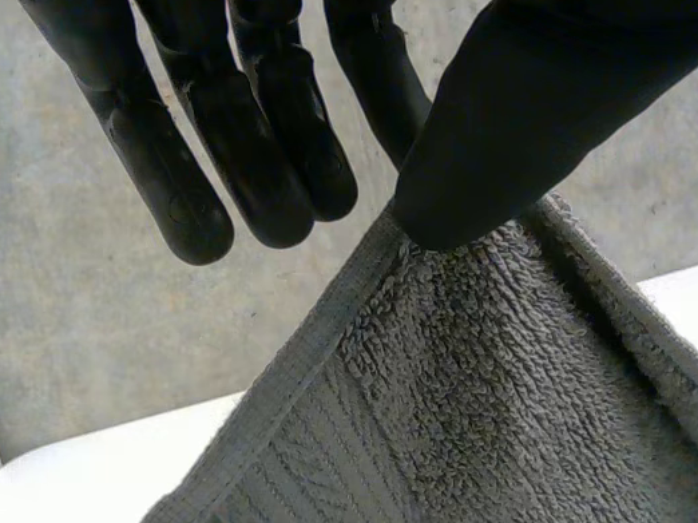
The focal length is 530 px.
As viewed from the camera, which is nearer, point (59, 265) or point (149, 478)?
point (149, 478)

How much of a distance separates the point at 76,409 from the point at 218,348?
0.657 ft

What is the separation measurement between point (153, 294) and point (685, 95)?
827 millimetres

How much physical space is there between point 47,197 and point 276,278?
0.31m

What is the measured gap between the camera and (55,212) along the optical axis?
65.2 centimetres

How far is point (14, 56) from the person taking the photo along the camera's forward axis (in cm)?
62.2

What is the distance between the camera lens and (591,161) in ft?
2.54

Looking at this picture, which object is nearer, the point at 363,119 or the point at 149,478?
the point at 149,478

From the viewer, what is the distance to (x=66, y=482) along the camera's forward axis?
1.825ft

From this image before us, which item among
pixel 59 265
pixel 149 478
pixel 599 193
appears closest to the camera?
pixel 149 478

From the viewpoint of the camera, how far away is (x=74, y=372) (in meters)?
0.68

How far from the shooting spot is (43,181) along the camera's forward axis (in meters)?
0.65

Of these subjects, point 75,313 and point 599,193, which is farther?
point 599,193

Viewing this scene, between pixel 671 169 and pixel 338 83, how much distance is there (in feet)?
1.73

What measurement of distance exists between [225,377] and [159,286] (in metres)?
0.15

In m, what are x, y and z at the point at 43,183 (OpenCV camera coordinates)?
(-0.383, -0.097, 0.645)

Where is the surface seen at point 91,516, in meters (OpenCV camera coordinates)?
(-0.233, 0.231, 0.471)

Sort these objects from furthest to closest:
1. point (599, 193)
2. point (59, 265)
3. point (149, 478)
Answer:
point (599, 193) → point (59, 265) → point (149, 478)

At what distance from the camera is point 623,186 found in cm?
79.0

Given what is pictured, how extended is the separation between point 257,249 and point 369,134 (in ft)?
0.71

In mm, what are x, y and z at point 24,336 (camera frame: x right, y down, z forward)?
(-416, 96, 663)

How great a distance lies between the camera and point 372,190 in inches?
28.43

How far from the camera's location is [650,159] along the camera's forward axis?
0.79 m
